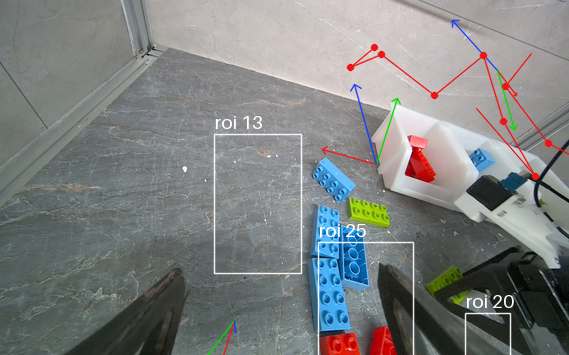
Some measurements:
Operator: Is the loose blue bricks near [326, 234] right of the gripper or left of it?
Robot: right
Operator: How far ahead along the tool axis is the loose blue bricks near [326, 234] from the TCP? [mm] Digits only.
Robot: 132
